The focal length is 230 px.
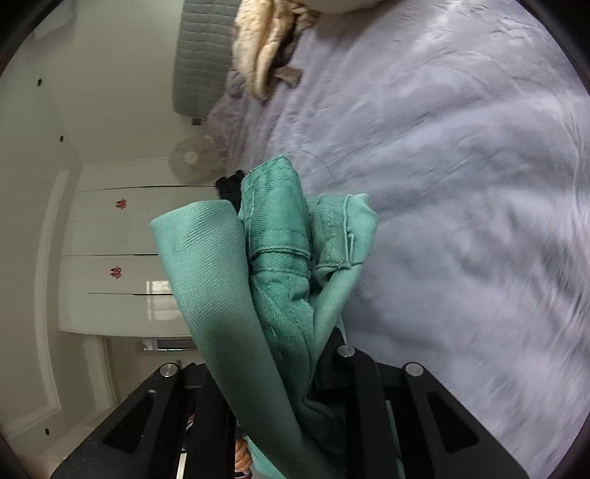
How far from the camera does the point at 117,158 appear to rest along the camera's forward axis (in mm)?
1699

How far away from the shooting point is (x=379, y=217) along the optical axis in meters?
0.175

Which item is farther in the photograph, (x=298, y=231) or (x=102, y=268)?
(x=102, y=268)

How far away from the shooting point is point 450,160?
0.360 ft

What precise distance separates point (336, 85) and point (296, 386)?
33.8cm

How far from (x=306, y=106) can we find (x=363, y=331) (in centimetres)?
35.8

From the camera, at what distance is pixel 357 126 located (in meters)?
0.213

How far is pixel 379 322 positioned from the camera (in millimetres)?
181

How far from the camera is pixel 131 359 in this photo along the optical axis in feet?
7.420

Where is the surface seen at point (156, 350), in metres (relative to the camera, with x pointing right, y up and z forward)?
(-1.813, -1.382, 2.473)

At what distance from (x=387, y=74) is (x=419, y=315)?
224 millimetres

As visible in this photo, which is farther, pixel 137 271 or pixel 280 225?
pixel 137 271

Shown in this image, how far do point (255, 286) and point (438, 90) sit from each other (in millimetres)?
189

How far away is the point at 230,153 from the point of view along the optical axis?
1.188m

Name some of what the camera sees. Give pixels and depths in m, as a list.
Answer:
- bunched green garment [280,265]: 0.074 m
- fan [190,158]: 1.879 m

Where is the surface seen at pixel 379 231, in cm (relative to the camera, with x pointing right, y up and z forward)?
(7.5, 1.5, 17.8)

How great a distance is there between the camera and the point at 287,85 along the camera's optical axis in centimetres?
42.2

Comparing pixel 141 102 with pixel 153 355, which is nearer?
pixel 141 102
